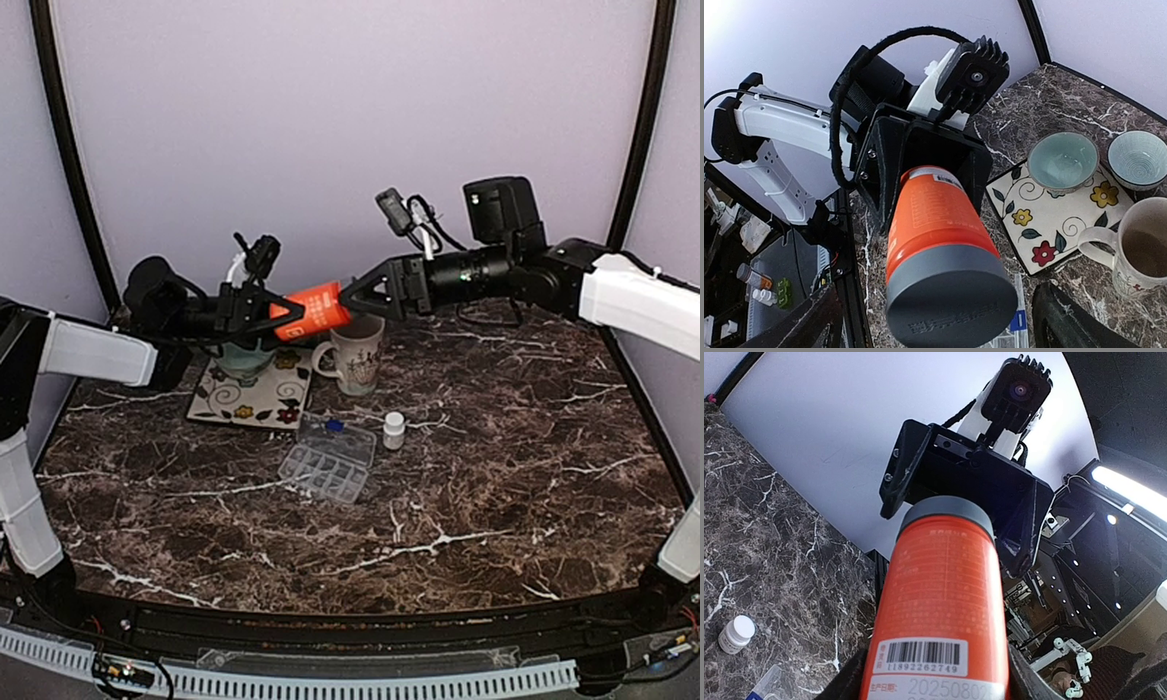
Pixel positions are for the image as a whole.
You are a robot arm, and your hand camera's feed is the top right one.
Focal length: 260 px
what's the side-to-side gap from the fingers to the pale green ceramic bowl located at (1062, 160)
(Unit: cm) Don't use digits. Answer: Twenty-one centimetres to the right.
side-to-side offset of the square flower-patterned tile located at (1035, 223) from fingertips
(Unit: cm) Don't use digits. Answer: Sixteen centimetres to the right.
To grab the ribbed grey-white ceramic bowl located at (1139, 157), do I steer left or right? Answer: Right.
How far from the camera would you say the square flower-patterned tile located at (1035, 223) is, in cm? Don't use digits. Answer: Forty centimetres.
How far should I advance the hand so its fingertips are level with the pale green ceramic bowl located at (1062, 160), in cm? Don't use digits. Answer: Thirty-two centimetres.
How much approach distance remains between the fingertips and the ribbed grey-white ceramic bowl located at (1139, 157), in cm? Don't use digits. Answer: Twenty-six centimetres.
